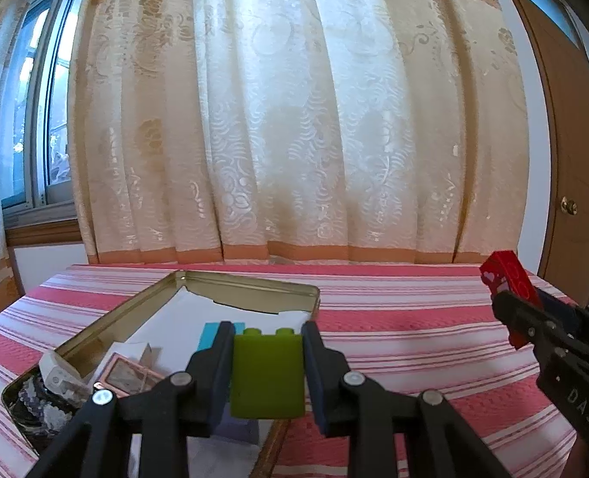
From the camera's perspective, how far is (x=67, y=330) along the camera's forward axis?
0.786ft

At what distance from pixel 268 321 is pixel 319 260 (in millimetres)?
231

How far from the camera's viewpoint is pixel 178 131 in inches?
16.21

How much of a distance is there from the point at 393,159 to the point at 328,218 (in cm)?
17.0

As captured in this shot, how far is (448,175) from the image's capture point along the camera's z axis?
0.47 m

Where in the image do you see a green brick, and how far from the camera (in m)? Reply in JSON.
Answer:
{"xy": [268, 377], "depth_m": 0.096}

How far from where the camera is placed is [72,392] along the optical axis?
0.357 feet

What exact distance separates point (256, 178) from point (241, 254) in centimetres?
14.8

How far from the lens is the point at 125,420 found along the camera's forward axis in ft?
0.17

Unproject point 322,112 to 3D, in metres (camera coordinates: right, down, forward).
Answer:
(0.052, -0.218, 0.415)

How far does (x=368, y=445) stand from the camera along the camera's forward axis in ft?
0.16

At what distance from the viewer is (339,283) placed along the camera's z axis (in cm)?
43.0

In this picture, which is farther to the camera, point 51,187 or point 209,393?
point 51,187

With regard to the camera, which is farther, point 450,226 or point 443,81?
point 450,226

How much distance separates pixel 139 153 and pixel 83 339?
37.0cm

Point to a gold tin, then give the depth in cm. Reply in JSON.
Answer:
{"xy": [249, 285], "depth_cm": 32.2}

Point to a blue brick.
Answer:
[211, 334]

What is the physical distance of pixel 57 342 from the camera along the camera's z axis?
0.21 meters

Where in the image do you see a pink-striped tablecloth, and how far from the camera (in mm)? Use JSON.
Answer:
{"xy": [405, 330], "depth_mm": 295}

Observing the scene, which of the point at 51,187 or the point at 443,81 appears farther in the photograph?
the point at 51,187

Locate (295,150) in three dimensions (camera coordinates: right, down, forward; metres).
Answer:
(0.004, -0.157, 0.450)
